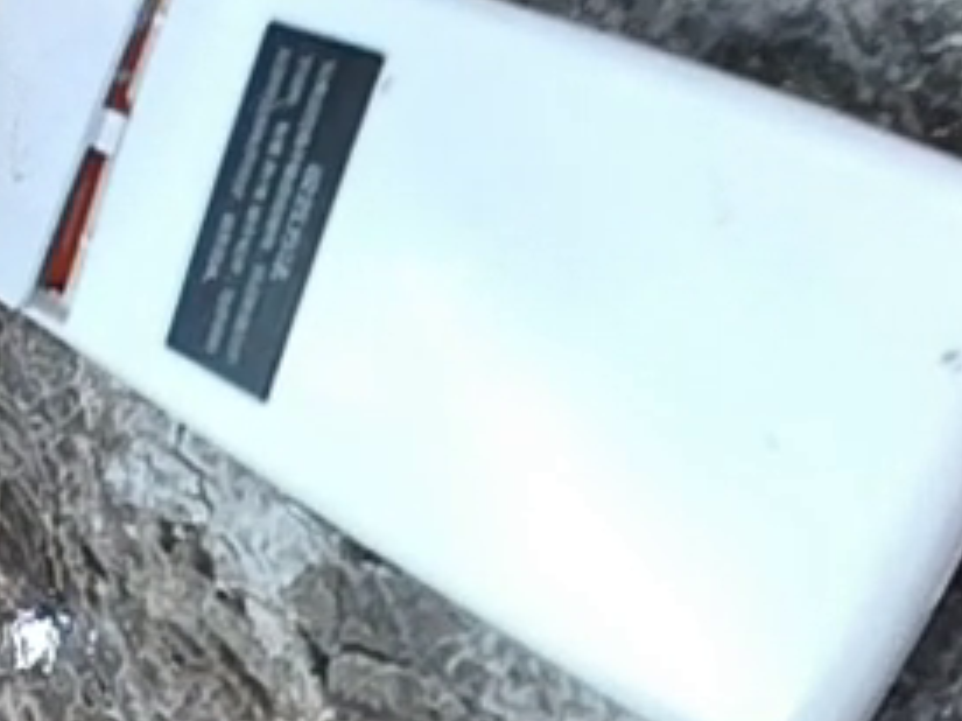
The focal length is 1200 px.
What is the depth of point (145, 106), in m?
0.126
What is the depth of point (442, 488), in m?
0.109
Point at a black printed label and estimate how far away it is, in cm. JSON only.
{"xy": [306, 103], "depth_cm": 11.6}
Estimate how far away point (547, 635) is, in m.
0.104
